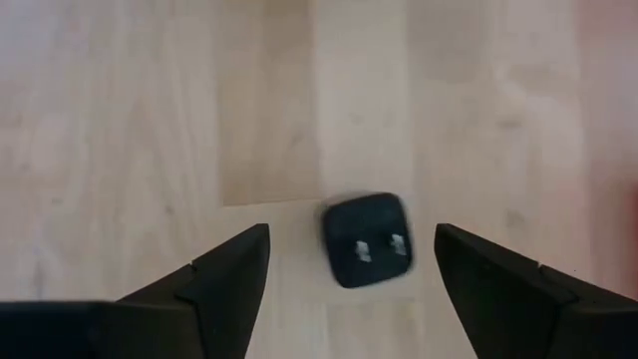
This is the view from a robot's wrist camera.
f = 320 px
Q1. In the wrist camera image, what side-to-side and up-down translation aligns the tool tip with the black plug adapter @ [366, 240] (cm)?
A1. 0.6 to the right / 0.5 down

